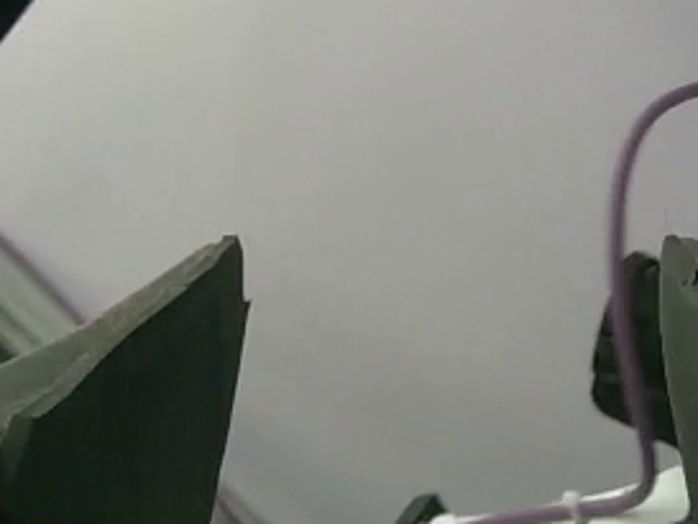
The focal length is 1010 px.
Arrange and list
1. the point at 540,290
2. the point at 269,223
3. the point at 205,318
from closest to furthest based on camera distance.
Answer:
the point at 205,318
the point at 540,290
the point at 269,223

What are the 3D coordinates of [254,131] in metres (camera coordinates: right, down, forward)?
(-0.076, -0.107, 0.831)

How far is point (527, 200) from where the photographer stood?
76.8 cm

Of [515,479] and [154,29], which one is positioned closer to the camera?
[515,479]

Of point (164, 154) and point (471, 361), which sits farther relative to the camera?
point (164, 154)

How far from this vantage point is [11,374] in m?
0.104

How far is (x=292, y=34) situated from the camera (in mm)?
812

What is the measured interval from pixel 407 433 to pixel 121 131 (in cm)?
34.5

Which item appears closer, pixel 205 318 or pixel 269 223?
pixel 205 318

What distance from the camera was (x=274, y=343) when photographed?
84.5 centimetres

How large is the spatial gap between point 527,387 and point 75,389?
0.711 metres

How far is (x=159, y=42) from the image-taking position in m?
0.848

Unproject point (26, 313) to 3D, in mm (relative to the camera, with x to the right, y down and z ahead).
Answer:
(-260, 39, 870)

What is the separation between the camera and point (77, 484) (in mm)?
98

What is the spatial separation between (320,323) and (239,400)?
0.313 ft

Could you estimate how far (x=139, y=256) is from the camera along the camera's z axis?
2.864ft

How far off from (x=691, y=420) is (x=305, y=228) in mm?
705

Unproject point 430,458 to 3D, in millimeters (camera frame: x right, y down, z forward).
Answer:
(66, 154, 815)

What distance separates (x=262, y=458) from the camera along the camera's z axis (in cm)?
85.9

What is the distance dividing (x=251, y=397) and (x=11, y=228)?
0.841ft

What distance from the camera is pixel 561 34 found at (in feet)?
2.446

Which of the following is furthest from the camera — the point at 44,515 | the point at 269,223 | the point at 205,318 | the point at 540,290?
the point at 269,223

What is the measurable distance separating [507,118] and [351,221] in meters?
0.150
